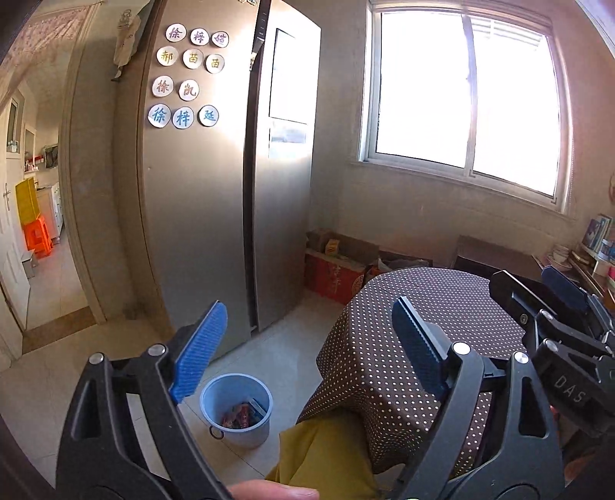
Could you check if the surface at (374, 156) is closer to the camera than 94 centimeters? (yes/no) No
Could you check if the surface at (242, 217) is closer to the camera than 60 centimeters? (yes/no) No
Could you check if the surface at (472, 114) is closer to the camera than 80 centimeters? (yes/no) No
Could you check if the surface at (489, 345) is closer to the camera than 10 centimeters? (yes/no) No
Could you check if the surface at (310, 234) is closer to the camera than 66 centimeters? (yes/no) No
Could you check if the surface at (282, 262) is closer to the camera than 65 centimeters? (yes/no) No
